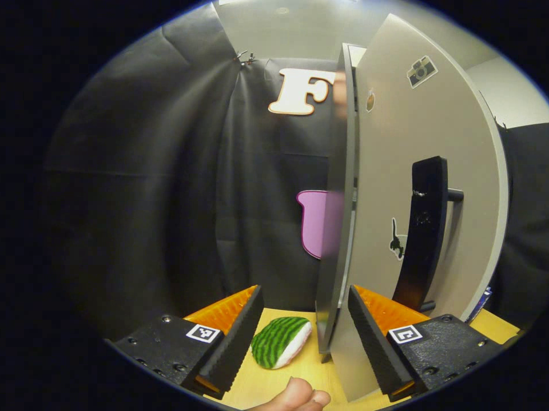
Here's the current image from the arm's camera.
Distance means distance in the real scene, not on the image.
Judging from the image, how far is pixel [247, 112] from pixel [209, 232]? Use a full sentence.
The distance separating pixel [247, 112] and pixel [209, 232] is roughly 19.9 in.
How far does pixel [215, 107] lie from the point of view of this shot? Use a full sentence.
Seen from the camera, pixel [215, 107] lies at a depth of 20.0 in.
What distance is there between pixel [158, 273] and pixel [215, 107]? Use a full sentence.
From pixel [158, 273] to pixel [215, 107] it is 22.2 in.
Is pixel [361, 299] nearer to the camera than pixel [295, 98], or the other way round? Use a full sentence.
Of the two, pixel [295, 98] and pixel [361, 299], the one nearest the camera is pixel [361, 299].
